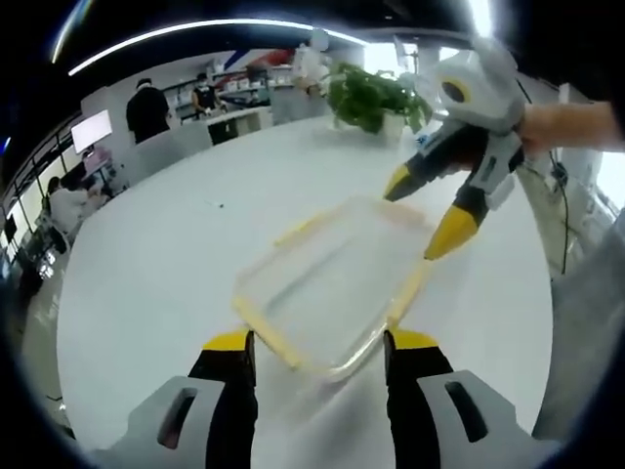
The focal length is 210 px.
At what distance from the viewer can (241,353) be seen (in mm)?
78

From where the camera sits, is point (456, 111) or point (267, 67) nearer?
point (456, 111)

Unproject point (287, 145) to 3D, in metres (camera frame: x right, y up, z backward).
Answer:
(-0.106, 0.310, -0.662)

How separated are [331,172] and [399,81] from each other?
1.454 feet

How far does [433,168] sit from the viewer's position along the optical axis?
0.598 ft

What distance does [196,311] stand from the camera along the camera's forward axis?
0.630ft

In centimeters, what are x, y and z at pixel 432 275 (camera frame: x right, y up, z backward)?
(13.6, -4.8, -21.8)

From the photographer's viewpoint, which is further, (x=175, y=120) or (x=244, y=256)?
(x=175, y=120)

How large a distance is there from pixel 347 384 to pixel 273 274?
14.0 cm

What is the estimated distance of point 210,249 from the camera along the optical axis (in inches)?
10.58

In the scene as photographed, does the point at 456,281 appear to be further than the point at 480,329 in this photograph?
Yes

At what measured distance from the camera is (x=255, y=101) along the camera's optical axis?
364.1cm

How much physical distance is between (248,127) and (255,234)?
3.16m

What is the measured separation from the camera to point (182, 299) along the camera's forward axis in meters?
0.20

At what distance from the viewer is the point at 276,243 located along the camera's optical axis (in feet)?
0.89

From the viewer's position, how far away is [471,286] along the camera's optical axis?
0.20m

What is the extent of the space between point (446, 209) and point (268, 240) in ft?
1.01
